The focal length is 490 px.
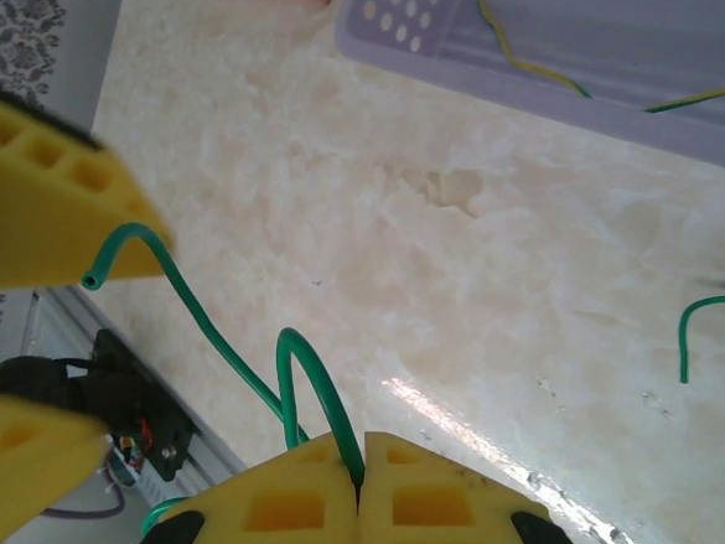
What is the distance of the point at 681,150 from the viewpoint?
17.0 cm

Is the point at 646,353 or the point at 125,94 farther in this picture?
the point at 125,94

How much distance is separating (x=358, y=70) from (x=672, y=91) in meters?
0.20

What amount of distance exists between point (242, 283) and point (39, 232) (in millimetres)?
297

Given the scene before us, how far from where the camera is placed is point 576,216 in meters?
0.26

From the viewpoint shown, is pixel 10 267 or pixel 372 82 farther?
pixel 372 82

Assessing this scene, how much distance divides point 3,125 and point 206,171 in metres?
0.35

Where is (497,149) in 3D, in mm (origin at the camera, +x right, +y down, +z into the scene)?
(81, -73, 292)

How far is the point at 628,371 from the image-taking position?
0.808 ft

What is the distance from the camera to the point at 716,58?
22.8 cm

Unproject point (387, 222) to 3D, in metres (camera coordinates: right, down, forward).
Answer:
(0.017, -0.034, 0.338)

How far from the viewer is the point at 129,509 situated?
0.53 m

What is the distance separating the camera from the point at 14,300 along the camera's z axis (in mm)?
687

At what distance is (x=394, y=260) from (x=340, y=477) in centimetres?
26.4

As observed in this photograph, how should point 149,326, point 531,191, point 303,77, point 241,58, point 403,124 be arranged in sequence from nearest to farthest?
1. point 531,191
2. point 403,124
3. point 303,77
4. point 241,58
5. point 149,326

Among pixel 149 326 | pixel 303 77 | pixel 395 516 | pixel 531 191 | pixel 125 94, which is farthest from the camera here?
pixel 125 94

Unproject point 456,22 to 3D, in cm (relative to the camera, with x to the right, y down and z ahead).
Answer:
(5.9, -15.7, 30.7)

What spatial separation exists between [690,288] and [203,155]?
1.336 ft

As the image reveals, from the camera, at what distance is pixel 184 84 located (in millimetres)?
493

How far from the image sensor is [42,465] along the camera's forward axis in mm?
85

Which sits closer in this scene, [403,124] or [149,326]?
[403,124]

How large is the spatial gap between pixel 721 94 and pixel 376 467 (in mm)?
250

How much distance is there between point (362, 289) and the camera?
0.35 metres
